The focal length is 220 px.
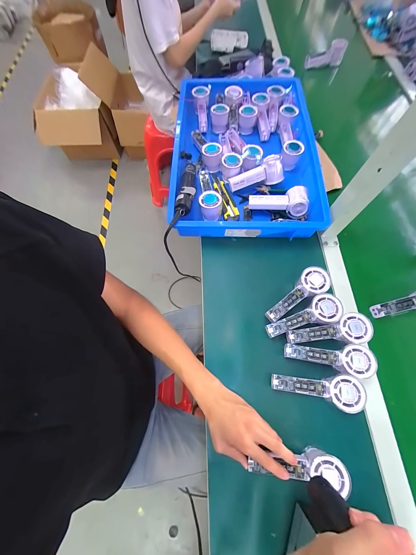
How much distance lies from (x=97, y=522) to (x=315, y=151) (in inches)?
62.83

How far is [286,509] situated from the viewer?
0.349 m

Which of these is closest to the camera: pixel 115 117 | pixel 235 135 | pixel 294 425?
pixel 294 425

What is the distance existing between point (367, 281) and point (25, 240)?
3.072 ft

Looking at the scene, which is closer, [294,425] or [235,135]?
[294,425]

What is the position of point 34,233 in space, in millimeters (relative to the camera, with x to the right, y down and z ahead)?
(-194, -49, 241)

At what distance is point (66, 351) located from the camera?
0.237 m

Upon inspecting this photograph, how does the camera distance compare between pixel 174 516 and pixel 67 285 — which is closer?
pixel 67 285

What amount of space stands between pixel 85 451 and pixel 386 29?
1.796 m

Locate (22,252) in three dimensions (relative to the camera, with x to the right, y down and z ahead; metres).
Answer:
(-0.193, -0.026, 0.224)

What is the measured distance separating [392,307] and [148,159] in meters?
1.535

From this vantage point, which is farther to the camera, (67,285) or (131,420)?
(131,420)

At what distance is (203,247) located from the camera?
57.6 cm

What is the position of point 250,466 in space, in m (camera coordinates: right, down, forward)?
(0.070, 0.309, 0.352)

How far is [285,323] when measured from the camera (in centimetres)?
43.5

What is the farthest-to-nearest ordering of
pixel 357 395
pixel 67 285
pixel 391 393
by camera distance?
pixel 391 393 > pixel 357 395 > pixel 67 285

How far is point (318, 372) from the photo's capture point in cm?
42.6

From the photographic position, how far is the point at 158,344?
41.4 cm

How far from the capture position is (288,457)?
1.112 feet

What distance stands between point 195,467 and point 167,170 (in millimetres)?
2023

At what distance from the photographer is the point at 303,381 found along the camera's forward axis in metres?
0.395

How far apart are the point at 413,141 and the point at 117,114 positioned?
77.19 inches

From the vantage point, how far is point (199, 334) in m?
0.638
